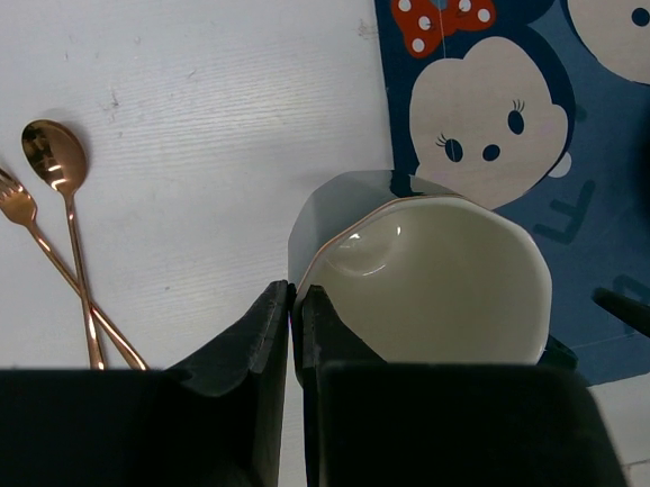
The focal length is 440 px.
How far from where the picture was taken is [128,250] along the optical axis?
13.30 inches

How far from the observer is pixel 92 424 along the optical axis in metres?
0.03

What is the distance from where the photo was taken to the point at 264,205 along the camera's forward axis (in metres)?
0.34

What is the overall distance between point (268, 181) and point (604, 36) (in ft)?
0.94

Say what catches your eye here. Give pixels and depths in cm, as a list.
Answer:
- copper fork [5, 195]: 31.4 cm
- mug [432, 279]: 20.3 cm

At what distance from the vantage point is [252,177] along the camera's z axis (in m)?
0.34

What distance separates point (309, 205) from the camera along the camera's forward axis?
1.083ft

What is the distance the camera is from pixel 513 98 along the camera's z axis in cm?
34.7

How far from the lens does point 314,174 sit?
34.2 cm

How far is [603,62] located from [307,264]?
1.132 ft

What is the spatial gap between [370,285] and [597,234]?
0.26 meters

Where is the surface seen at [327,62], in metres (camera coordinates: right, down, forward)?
(0.002, -0.134, 0.324)

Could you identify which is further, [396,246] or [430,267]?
[396,246]

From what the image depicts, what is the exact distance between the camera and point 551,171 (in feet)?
1.20

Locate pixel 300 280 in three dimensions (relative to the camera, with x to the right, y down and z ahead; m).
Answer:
(-0.007, 0.011, 0.135)

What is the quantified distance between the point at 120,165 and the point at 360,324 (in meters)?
0.23

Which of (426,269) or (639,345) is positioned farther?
(639,345)
